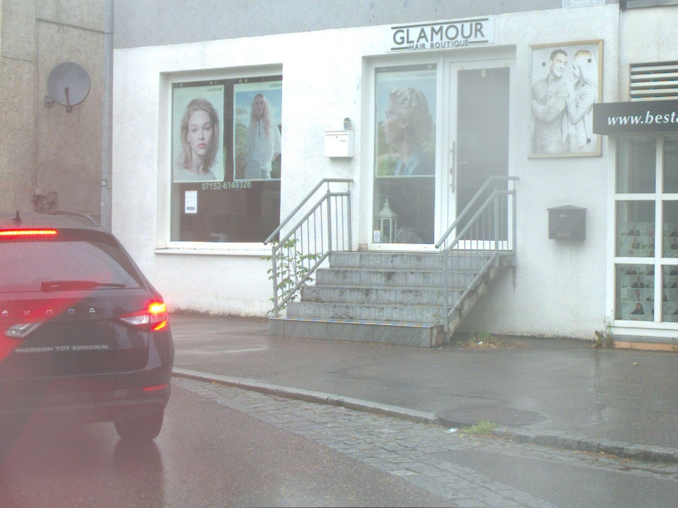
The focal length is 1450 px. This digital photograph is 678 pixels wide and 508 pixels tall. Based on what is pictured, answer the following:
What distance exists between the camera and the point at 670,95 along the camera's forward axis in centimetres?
1548

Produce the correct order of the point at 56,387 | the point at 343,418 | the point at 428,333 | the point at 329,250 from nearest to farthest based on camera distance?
1. the point at 56,387
2. the point at 343,418
3. the point at 428,333
4. the point at 329,250

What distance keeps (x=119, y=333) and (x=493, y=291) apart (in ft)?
26.4

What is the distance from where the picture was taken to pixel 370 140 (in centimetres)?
1767

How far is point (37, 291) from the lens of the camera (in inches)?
323

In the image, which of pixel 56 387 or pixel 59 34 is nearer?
pixel 56 387

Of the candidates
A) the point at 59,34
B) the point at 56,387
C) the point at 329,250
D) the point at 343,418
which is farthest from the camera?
the point at 59,34

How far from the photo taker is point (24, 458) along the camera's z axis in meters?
8.43

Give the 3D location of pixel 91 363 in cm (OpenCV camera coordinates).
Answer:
(-142, 62, 832)

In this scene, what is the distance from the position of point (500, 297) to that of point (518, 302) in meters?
0.21

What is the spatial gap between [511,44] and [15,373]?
9.64 m

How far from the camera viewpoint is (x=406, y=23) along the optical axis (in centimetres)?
1737

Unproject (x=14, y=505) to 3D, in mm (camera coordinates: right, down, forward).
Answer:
(-1785, 1372, 7993)

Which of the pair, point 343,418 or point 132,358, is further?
point 343,418

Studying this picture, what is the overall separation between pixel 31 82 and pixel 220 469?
14.8m

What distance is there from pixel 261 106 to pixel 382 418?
29.5ft

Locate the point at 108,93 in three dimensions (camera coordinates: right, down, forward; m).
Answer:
(-3.76, -2.60, 23.69)

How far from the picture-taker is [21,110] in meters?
21.9

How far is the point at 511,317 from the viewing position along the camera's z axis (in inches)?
650

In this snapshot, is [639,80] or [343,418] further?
[639,80]

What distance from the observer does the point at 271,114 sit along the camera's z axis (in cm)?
1883

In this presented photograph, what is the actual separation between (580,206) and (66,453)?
9.08m

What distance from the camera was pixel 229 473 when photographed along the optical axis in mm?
8478
